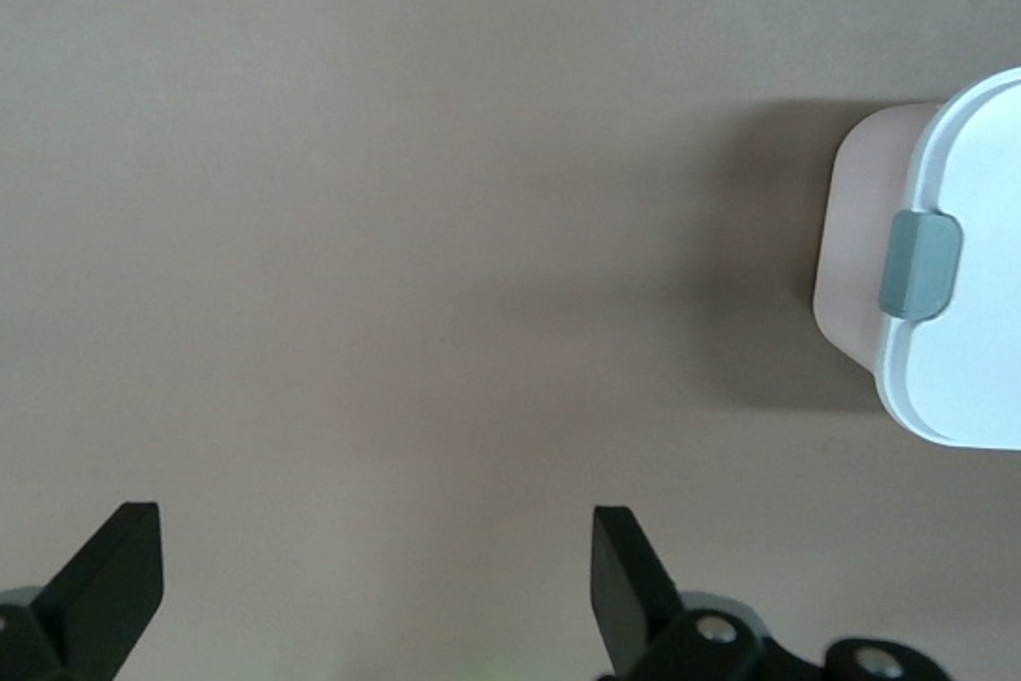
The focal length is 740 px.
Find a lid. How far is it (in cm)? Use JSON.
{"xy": [951, 275], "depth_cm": 43.5}
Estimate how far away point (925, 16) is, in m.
0.553
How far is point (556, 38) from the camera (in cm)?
55.6
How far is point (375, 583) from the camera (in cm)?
65.5
